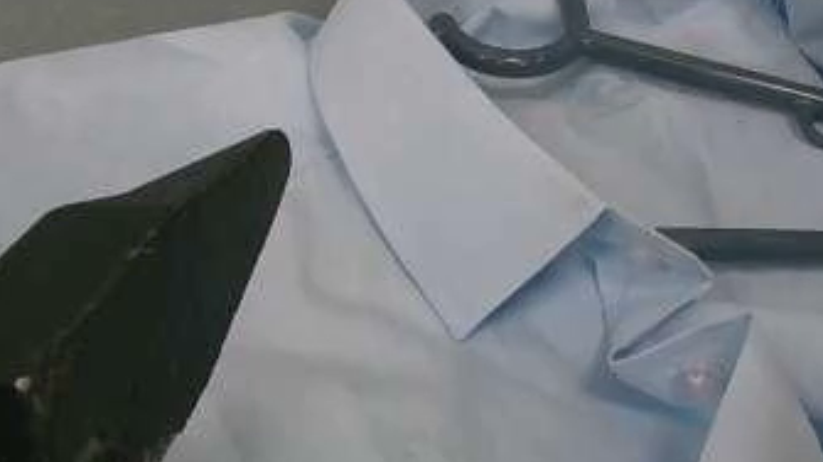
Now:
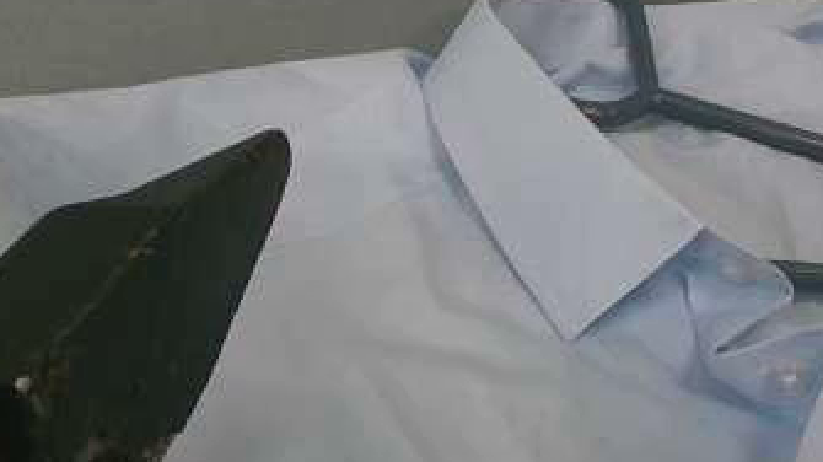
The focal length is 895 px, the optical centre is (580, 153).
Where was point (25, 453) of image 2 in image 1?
on the gripper
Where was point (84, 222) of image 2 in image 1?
on the gripper
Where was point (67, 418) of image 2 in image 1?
on the gripper
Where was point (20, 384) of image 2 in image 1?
on the gripper
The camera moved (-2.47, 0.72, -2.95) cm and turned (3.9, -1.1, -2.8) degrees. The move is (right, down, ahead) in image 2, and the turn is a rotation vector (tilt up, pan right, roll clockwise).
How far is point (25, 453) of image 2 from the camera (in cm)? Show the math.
Same point in image 1: it moves with the camera, so can't triangulate
Depth ~ 9.8 cm
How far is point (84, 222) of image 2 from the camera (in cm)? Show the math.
Same point in image 1: it moves with the camera, so can't triangulate
Depth ~ 12.3 cm
